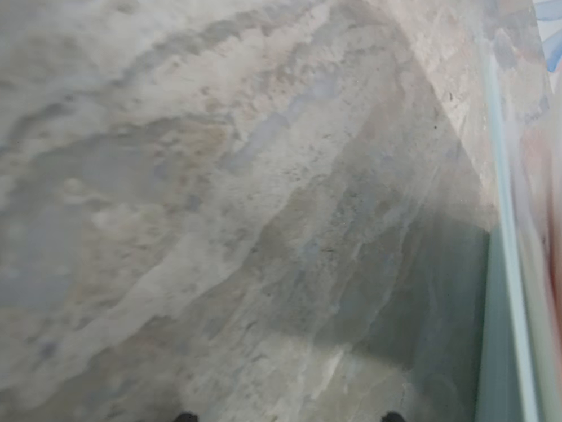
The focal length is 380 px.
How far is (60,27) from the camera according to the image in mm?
76

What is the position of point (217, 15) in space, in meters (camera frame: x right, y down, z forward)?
(-0.017, -0.049, 0.102)

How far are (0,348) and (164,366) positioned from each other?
1.35 inches

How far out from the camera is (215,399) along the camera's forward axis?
4.04 inches

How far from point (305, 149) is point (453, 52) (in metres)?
0.153

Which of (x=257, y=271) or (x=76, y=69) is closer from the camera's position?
(x=76, y=69)

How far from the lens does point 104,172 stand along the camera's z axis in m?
0.082

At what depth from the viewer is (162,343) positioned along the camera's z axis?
9.1cm

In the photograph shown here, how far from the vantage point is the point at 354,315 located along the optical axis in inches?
5.89

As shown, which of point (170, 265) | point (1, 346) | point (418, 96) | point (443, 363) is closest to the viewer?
point (1, 346)

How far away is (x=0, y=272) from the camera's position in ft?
0.227

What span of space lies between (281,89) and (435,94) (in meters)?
0.124

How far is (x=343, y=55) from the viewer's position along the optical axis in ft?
0.471

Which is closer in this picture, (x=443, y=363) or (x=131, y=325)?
(x=131, y=325)

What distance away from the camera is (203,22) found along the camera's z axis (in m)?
0.099

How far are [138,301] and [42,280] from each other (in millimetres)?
20

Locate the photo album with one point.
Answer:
(513, 336)

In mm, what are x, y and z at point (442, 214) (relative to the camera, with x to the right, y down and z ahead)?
(93, 2, 215)
